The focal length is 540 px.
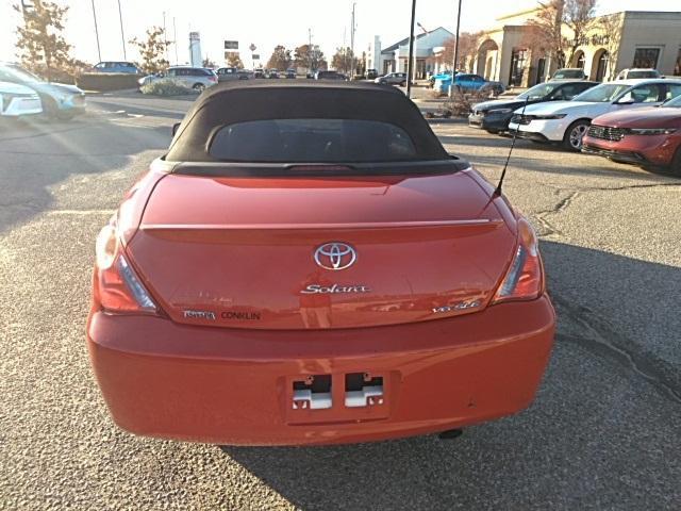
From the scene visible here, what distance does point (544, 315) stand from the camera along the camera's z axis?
79.2 inches

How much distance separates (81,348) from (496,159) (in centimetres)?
876

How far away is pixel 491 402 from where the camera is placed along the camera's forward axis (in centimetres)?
196

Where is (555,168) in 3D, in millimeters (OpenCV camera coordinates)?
(3689, -1485, 9320)

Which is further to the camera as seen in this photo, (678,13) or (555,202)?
(678,13)

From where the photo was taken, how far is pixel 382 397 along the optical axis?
184 cm

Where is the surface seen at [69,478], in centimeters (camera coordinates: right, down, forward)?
(-109, 90, 219)

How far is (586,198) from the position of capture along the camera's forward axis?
23.2 feet

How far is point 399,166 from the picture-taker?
100 inches

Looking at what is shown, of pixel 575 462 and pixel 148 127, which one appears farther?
pixel 148 127

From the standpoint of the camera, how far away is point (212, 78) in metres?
38.3

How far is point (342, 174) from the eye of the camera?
95.2 inches

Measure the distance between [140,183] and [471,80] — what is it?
40934 millimetres

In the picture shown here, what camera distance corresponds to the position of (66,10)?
31.1 meters

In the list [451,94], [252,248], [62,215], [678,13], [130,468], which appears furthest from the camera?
[678,13]

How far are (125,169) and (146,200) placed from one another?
7.26m

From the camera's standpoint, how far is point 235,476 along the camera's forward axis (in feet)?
7.33

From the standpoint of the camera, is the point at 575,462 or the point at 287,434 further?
the point at 575,462

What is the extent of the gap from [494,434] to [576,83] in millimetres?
13629

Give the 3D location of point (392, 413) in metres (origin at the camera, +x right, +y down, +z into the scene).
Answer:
(0.18, 0.54, 1.87)

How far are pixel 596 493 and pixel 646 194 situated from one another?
6.32 m

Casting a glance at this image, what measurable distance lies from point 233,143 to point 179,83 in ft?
106

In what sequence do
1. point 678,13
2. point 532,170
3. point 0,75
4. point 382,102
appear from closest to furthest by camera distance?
point 382,102, point 532,170, point 0,75, point 678,13
